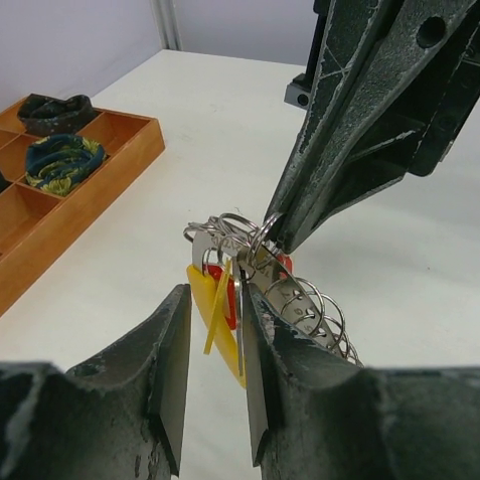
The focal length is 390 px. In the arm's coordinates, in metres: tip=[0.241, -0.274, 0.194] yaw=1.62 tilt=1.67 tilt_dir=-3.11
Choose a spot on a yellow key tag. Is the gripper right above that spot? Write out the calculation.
Yellow key tag: at (202, 284)
Where the gripper would land: (259, 446)
Gap right in the picture ≈ -0.007 m
Gap up in the picture ≈ 0.012 m
Picture right, in the arm's axes = (cos(yaw), sin(yaw)) = (cos(1.62), sin(1.62)) = (-0.049, 0.999)
Picture up, in the arm's axes = (-sin(yaw), cos(yaw)) = (-0.999, -0.049)
Move = gap right × picture right + gap up × picture up = -0.007 × (-0.049, 0.999) + 0.012 × (-0.999, -0.049) = (-0.012, -0.008) m
Goal = tip + move = (0.241, -0.274) + (-0.012, -0.008) = (0.229, -0.282) m
Distance to move = √((-0.012)² + (-0.008)²) = 0.014 m
Lined up (within 0.02 m)? 0.014 < 0.02, so yes
